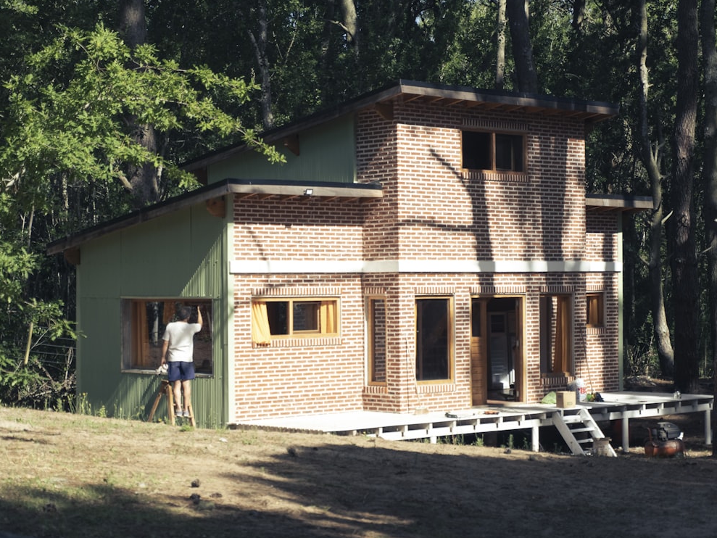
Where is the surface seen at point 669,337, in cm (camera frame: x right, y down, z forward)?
(971, 214, 3505)

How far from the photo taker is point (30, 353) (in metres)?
25.6

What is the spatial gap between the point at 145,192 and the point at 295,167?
7885mm

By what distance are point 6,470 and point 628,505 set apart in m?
6.85

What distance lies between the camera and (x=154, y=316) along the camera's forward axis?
21.0 m

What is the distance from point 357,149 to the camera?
69.5ft

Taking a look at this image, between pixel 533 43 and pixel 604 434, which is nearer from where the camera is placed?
pixel 604 434

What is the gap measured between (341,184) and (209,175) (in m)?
6.36

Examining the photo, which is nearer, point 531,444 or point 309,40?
point 531,444

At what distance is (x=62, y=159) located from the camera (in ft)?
60.5

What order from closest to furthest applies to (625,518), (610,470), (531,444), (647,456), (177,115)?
(625,518) → (610,470) → (647,456) → (531,444) → (177,115)

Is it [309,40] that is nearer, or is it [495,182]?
[495,182]

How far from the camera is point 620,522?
38.0 ft

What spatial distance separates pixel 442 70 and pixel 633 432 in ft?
60.4

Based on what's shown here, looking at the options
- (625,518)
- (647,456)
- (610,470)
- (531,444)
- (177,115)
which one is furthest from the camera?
(177,115)

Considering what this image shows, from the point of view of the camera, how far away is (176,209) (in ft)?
64.1

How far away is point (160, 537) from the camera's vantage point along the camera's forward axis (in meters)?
9.91

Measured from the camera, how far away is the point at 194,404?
64.5ft

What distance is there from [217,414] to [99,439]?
4124 mm

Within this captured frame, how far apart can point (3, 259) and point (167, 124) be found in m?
3.85

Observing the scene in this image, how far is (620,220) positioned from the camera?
24.5 meters

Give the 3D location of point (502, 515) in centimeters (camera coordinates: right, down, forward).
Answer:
(152, 260, 1181)

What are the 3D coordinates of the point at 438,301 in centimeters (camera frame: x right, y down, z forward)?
(150, 60, 2095)
